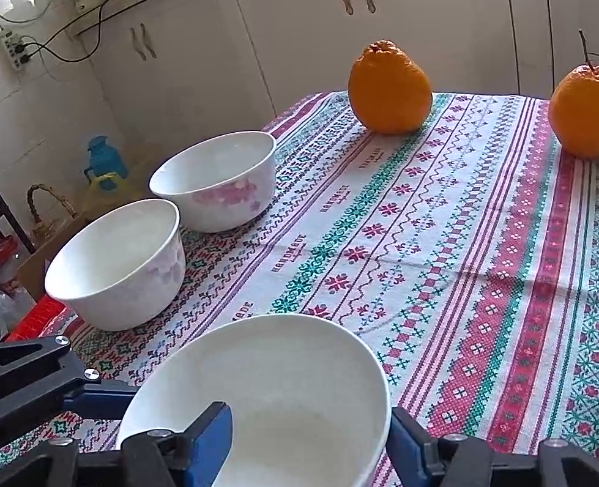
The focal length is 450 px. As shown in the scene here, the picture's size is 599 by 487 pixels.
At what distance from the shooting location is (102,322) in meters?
0.279

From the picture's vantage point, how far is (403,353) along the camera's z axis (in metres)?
0.227

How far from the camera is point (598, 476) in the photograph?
64 mm

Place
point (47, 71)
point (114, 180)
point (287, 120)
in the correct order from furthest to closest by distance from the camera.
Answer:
point (47, 71), point (114, 180), point (287, 120)

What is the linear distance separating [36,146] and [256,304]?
5.292 feet

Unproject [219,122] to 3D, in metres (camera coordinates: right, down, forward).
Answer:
(-0.272, -0.423, 1.523)

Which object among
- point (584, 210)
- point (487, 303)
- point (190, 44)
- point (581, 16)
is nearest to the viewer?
point (487, 303)

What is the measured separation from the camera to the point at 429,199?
13.08 inches

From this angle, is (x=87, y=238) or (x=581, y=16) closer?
(x=87, y=238)

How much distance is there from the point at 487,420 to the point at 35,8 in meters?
1.916

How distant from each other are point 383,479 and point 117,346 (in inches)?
7.98

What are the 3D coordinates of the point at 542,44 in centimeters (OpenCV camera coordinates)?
(52.0, -45.6, 83.1)

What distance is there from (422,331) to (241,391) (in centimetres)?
10.8

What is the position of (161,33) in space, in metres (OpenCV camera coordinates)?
(-0.457, -0.721, 1.376)

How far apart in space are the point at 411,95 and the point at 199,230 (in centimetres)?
22.2

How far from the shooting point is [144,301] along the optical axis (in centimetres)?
27.8

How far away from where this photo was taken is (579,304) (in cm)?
21.7

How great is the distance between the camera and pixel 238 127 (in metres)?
1.500

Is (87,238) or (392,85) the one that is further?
(392,85)

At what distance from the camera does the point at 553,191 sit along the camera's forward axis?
0.995 feet

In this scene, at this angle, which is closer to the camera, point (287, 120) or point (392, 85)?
point (392, 85)

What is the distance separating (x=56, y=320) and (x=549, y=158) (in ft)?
1.420

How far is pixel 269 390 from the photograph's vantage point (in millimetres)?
173
